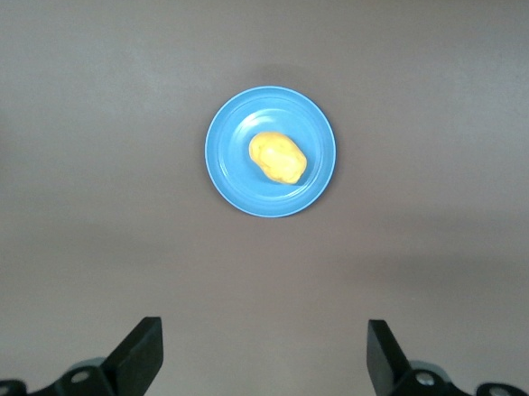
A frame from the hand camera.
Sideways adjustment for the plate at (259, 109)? The lateral shift required before the jaws line up with the plate at (259, 109) is 0.034 m to the left.
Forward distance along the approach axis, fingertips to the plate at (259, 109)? Projected onto the approach axis, the distance from the fingertips to the plate at (259, 109) comes to 0.389 m.
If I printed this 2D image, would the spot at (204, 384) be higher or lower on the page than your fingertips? The spot at (204, 384) is lower in the 2D image.
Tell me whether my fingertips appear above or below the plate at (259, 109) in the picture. The fingertips appear below the plate at (259, 109) in the picture.
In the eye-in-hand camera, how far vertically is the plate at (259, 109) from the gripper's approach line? Looking through the wrist camera, the vertical separation between the gripper's forward line and the plate at (259, 109) is 0.152 m up.
